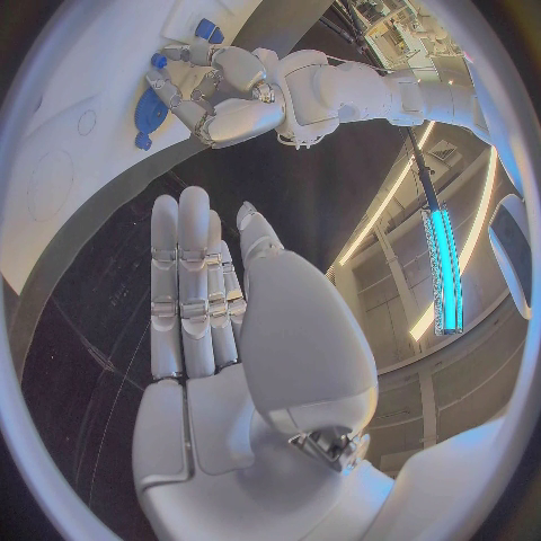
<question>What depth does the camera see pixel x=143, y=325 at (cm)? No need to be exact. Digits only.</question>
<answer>54</answer>
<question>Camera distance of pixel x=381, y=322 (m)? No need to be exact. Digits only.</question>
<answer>2.03</answer>
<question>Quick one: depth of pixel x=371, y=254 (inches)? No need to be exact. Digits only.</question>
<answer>101</answer>
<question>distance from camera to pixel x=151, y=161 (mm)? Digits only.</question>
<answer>213</answer>
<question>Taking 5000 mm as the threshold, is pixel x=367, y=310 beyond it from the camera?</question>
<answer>no</answer>
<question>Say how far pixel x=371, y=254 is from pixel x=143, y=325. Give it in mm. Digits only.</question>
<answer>3363</answer>
